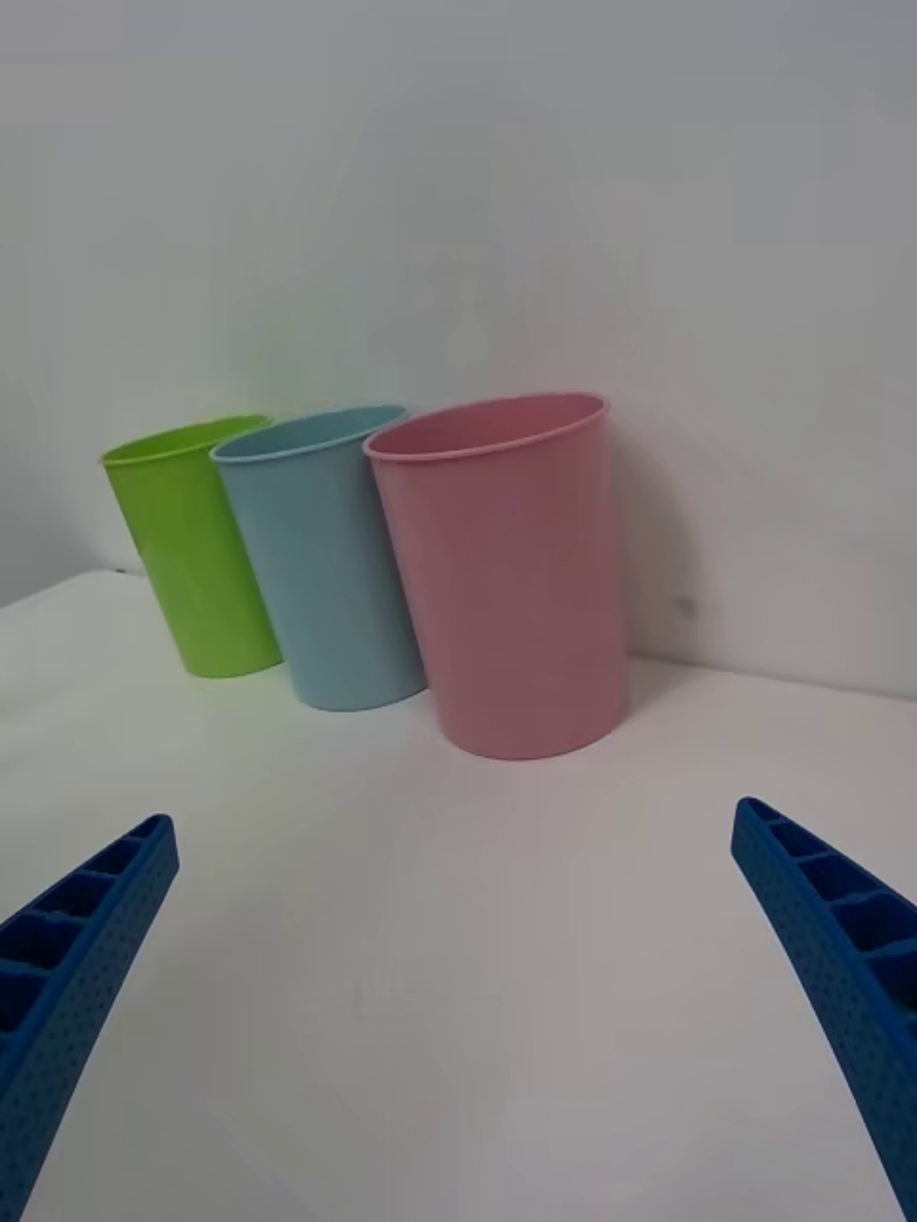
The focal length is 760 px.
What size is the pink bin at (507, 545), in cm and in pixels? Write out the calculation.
Real span ≈ 26.2 cm
Edge pixels: (482, 401), (524, 756)
Span in pixels = √((524 - 482)² + (756 - 401)²) = 357 px
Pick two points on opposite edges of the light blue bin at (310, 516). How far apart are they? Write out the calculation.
Real span ≈ 26.2 cm
Edge pixels: (308, 416), (329, 710)
Span in pixels = √((329 - 308)² + (710 - 416)²) = 295 px
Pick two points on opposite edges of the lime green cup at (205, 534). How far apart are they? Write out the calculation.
Real span ≈ 26.3 cm
Edge pixels: (182, 429), (237, 675)
Span in pixels = √((237 - 182)² + (675 - 429)²) = 252 px
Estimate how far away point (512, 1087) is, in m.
0.32
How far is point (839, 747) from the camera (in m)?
0.48
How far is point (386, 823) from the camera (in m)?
0.49
